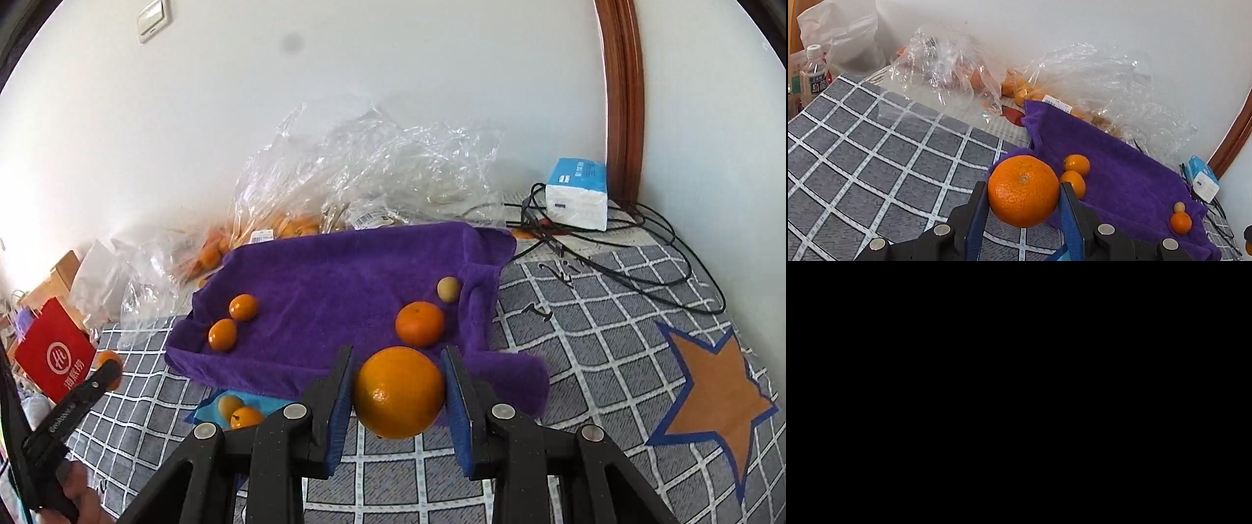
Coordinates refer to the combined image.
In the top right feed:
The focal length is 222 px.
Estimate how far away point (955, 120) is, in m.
0.28
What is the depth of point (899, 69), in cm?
26.4
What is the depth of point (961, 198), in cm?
19.3
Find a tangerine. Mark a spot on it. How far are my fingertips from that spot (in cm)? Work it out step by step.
Where the fingertips would meet: at (1022, 188), depth ≈ 13.1 cm
Tangerine: at (1022, 189), depth ≈ 10.4 cm
Forward = object depth - fingertip depth = 10.4 - 13.1 = -2.7 cm
Right of the fingertips ≈ 0.0 cm
Down from the fingertips ≈ -0.7 cm
Straight-line distance = sqrt(forward^2 + right^2 + down^2) = sqrt((-2.7)^2 + 0.0^2 + (-0.7)^2) = 2.8 cm
